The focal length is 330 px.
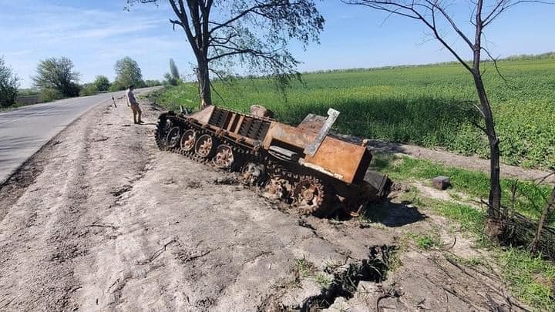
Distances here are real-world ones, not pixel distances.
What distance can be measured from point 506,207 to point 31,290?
6.53m

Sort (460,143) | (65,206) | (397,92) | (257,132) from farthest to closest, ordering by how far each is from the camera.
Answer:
(397,92) > (460,143) > (257,132) > (65,206)

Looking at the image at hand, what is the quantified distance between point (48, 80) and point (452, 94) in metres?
52.9

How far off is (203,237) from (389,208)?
407cm

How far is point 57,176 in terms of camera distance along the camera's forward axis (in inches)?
303

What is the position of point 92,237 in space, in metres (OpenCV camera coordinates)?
(-2.71, 1.20, 4.91)

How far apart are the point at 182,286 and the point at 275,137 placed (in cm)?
391

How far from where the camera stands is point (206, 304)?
142 inches

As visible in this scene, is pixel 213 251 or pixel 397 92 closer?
pixel 213 251

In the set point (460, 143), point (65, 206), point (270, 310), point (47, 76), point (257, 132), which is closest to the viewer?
point (270, 310)

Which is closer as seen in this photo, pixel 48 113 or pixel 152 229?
pixel 152 229

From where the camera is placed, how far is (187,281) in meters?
3.93

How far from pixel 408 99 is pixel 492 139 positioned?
14748 mm

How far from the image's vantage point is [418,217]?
6617 mm

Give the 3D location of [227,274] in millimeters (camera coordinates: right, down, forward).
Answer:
(-610, 1457, 4094)

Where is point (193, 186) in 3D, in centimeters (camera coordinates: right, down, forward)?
(-178, 65, 705)

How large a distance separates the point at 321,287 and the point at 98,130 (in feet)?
38.7

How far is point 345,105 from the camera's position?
62.5 feet

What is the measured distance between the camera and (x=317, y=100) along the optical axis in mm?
22344

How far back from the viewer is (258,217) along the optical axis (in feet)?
19.0

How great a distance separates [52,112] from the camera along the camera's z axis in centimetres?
2178

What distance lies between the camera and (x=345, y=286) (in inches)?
163

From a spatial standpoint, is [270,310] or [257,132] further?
[257,132]
